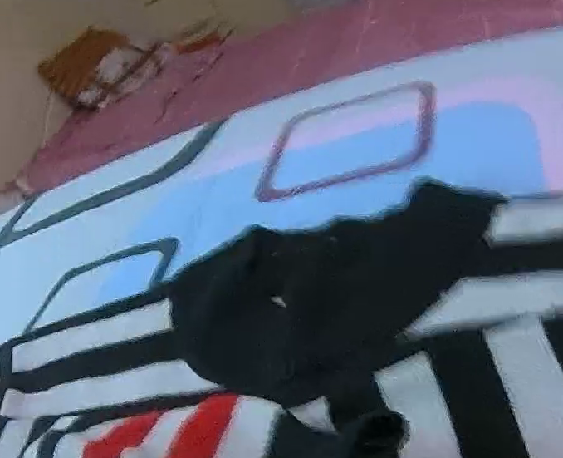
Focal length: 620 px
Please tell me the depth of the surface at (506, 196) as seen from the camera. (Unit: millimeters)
About 264 millimeters.

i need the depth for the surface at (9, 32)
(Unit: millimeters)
The camera is 1751 millimeters from the surface at (9, 32).

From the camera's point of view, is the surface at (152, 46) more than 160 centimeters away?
Yes

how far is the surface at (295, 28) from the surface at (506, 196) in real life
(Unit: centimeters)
About 169.6 centimeters, straight-line.

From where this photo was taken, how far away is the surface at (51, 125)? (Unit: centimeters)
About 184.3 centimeters from the camera.

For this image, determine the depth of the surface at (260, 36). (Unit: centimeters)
That's 196.0 centimeters.

